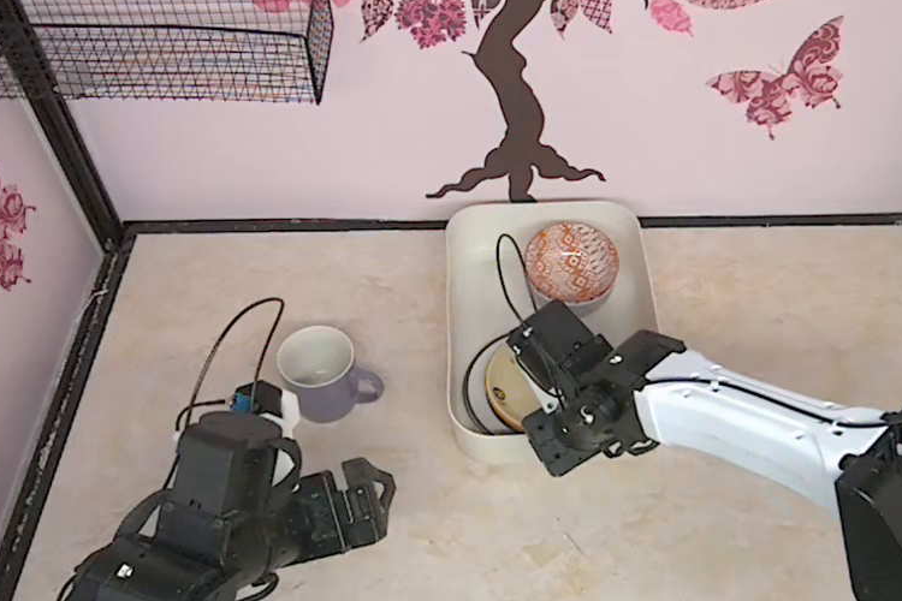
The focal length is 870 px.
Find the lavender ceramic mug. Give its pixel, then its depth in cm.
(319, 367), 105.1 cm
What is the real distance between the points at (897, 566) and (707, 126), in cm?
78.3
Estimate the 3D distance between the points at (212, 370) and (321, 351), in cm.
42.8
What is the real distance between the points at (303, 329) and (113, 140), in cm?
54.6
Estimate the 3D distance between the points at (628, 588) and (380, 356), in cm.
40.8
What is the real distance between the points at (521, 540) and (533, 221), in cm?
41.9
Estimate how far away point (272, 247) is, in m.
1.220
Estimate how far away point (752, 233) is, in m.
1.224
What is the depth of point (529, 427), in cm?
84.6
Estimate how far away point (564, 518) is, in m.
0.960
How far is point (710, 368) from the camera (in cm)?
64.7
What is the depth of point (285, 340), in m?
1.002
